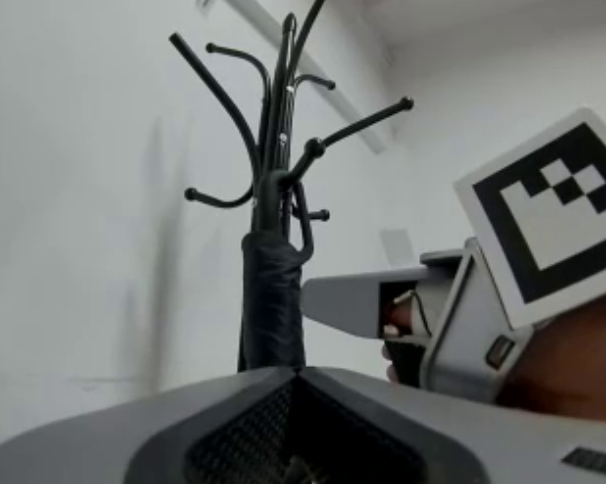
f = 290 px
quick check: the umbrella near 275,300 or the spot at pixel 499,145 closer to cam?
A: the umbrella near 275,300
B: the spot at pixel 499,145
=> A
Estimate the distance from the camera to the spot at pixel 432,383.
A: 10cm
B: 5cm
C: 7cm
=> A
What's the 3D distance the umbrella near 275,300 to the spot at pixel 146,289?
A: 26cm
B: 39cm
=> B
Work out whether the spot at pixel 44,355 or the spot at pixel 89,138 is the more distant one.
A: the spot at pixel 44,355
B: the spot at pixel 89,138
=> B
Is the spot at pixel 146,289 less than 30cm away from where the picture was taken?
A: Yes
B: No
=> B
Can you estimate how far the spot at pixel 432,383 is from the spot at pixel 89,138?
A: 142cm
B: 65cm
=> B
Which is the more faraway one, the spot at pixel 361,171 or the spot at pixel 487,416?
A: the spot at pixel 487,416
B: the spot at pixel 361,171
=> B
Distance of the spot at pixel 499,145 relative to the spot at pixel 487,416?
A: 781cm
B: 199cm
C: 394cm
D: 100cm
=> B
